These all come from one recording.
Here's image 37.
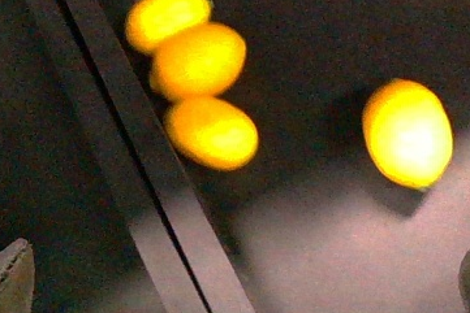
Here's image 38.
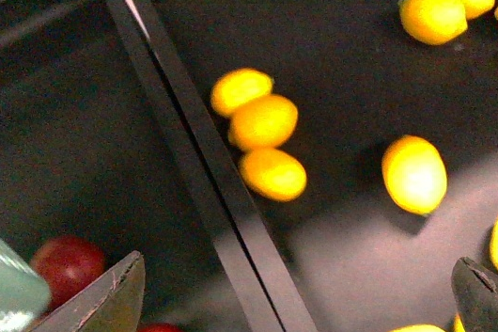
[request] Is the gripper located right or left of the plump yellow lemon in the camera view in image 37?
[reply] Left.
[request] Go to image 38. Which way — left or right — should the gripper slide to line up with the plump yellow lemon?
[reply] Right.
